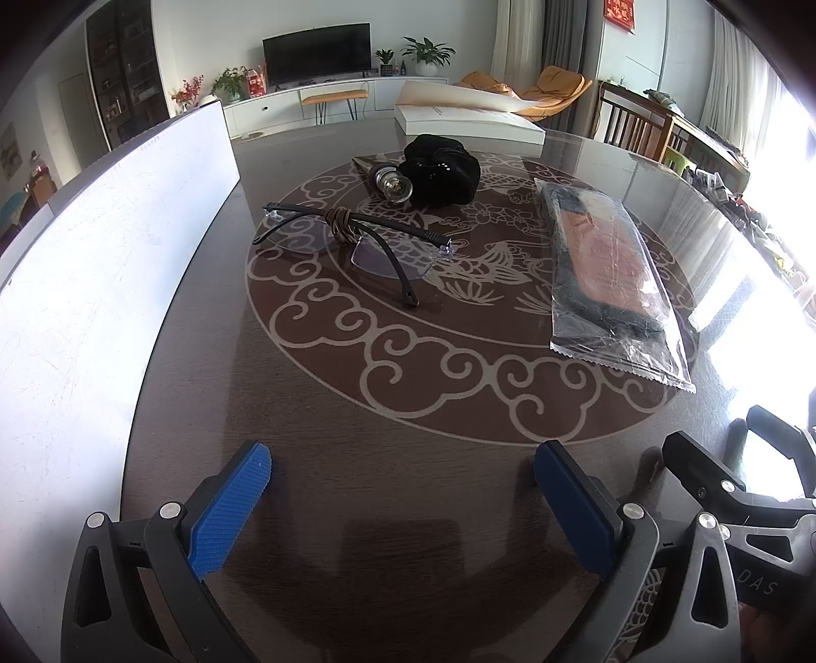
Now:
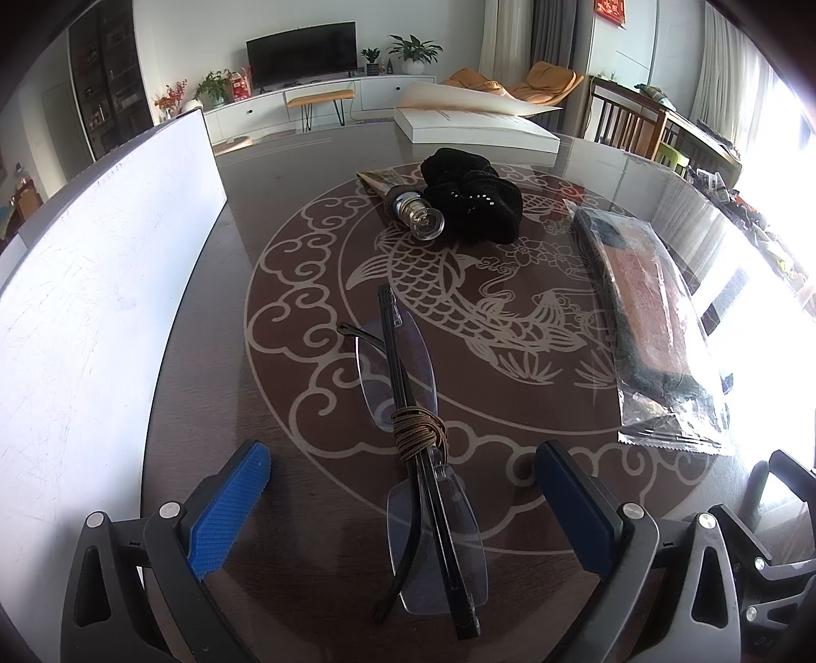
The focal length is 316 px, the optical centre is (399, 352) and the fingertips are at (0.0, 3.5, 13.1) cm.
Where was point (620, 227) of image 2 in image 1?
[583, 197]
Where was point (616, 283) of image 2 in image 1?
[564, 234]
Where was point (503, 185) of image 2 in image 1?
[462, 157]
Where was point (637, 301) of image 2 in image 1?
[583, 248]
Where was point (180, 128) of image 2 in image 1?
[199, 117]
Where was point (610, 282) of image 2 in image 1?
[558, 233]
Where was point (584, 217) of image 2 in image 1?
[547, 189]
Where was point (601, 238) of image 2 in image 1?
[559, 203]
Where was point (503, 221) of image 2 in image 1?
[460, 184]
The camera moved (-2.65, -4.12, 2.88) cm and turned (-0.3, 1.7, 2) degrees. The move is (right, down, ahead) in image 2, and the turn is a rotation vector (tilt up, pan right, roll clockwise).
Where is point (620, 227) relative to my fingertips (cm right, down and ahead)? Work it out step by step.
Same point in image 1: (583, 197)
Lens distortion: too large to triangulate
Depth by eye ≈ 18.9 cm
Right of the camera ≈ 17.4 cm
Down from the camera ≈ -9.9 cm
From the fingertips = (right, down, depth) - fingertips = (17.4, -9.9, 18.9) - (0.0, 3.5, 13.1) = (17.4, -13.4, 5.8) cm
Would the fingertips close on that exact spot? no
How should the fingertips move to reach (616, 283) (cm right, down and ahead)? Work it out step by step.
Same point in image 1: (564, 234)
Lens distortion: too large to triangulate
Depth by eye ≈ 15.2 cm
Right of the camera ≈ 12.9 cm
Down from the camera ≈ -4.1 cm
From the fingertips = (right, down, depth) - fingertips = (12.9, -4.1, 15.2) - (0.0, 3.5, 13.1) = (12.9, -7.6, 2.1) cm
Would the fingertips close on that exact spot? no
